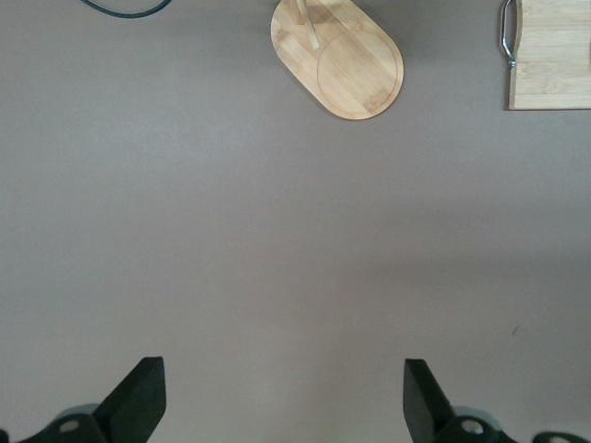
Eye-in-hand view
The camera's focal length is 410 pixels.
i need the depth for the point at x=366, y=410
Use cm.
68.7 centimeters.
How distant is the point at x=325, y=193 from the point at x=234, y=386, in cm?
Roughly 36.2 centimeters in a straight line.
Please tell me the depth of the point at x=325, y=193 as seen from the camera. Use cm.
About 63.9 centimeters from the camera.
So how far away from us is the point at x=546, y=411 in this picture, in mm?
Roughly 675 millimeters.
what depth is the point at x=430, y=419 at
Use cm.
Somewhere near 11.3 centimeters.
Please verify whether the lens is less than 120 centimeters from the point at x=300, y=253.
Yes
